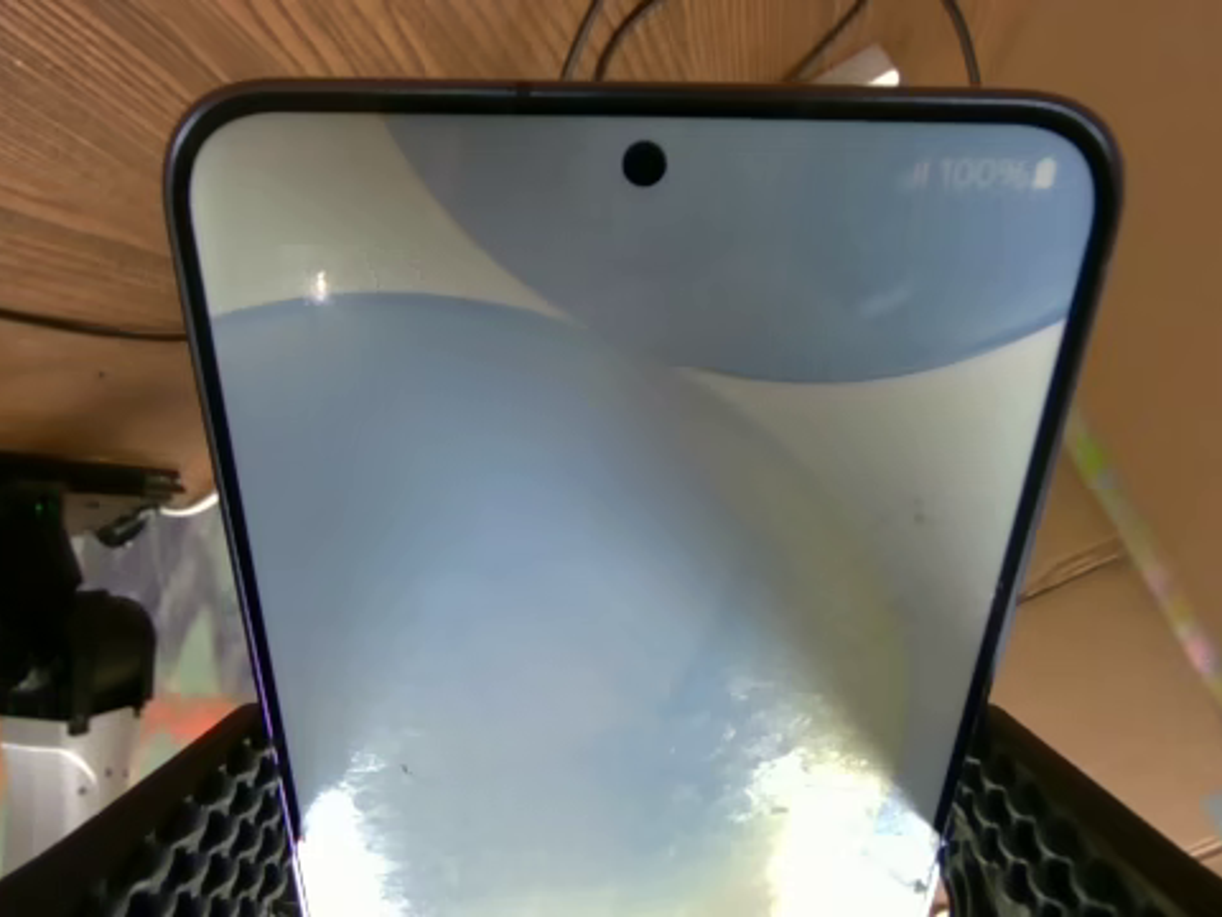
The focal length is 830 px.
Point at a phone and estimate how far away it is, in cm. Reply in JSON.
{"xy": [642, 340], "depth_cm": 6.9}
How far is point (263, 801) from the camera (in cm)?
8.4
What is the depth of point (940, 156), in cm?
6.3
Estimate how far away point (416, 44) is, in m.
0.358
